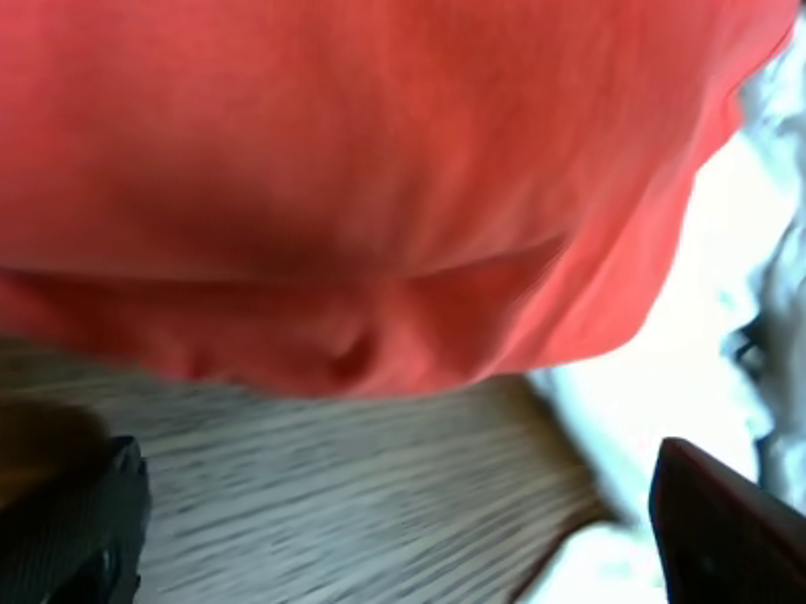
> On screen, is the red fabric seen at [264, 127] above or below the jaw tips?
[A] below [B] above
[B]
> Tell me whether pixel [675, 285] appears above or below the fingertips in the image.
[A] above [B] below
[A]
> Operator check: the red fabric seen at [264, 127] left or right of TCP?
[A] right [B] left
[B]
